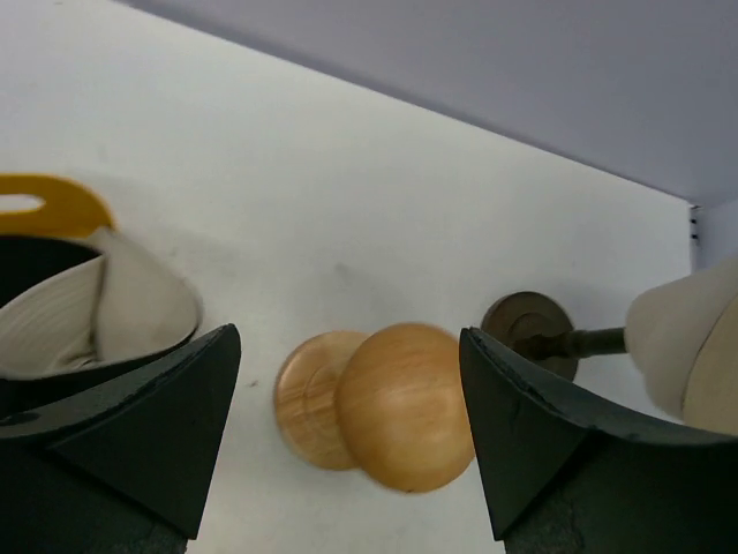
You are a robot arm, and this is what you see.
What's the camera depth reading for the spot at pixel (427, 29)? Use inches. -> 20.5 inches
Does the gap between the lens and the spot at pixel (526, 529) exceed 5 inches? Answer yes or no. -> no
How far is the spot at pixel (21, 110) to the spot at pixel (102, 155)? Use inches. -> 3.5 inches
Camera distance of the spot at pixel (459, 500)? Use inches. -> 21.9 inches
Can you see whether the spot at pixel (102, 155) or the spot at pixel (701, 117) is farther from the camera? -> the spot at pixel (701, 117)
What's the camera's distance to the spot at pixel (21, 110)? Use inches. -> 18.7 inches
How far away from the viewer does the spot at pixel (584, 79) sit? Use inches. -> 22.3 inches
